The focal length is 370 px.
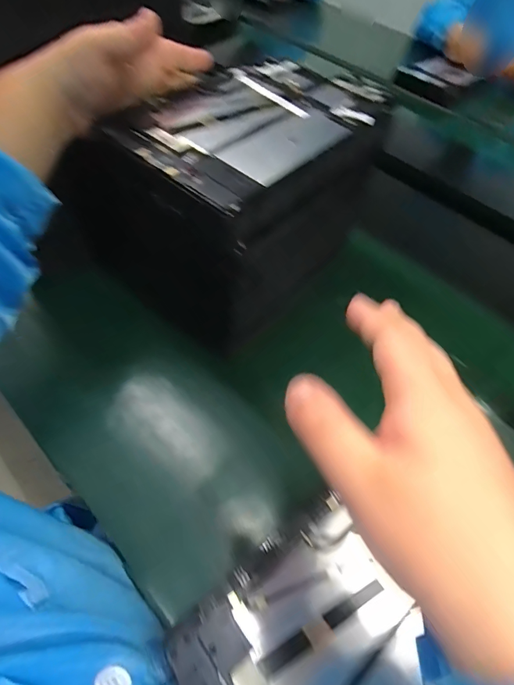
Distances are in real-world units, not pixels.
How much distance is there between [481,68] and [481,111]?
0.118 metres

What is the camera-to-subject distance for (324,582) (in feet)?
0.825

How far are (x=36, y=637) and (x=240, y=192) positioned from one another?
0.283 meters

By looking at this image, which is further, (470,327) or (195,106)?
(470,327)

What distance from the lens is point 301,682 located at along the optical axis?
22.3 cm

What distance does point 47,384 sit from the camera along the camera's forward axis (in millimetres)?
436

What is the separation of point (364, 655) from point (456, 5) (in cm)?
148.8

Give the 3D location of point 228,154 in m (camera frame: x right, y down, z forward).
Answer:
(-0.023, -0.151, 0.297)

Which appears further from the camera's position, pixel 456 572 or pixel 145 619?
pixel 145 619

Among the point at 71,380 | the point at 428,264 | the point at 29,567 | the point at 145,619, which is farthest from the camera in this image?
the point at 428,264

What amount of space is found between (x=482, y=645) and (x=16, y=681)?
189 millimetres

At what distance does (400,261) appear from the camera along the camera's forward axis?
0.490m

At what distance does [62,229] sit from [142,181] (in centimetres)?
12.3

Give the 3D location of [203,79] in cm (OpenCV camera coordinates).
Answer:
(-5.0, -24.2, 34.2)

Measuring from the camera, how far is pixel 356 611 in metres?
0.244

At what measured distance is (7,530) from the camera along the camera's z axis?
0.227 m

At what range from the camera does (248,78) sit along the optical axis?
14.37 inches

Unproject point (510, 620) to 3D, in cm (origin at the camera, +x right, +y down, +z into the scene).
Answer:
(6.8, 7.4, 9.9)

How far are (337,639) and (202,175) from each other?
0.324m

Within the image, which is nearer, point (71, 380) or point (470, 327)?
point (71, 380)

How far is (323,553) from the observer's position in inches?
10.26

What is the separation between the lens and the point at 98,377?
453 millimetres

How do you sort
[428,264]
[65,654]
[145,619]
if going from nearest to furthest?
[65,654] → [145,619] → [428,264]
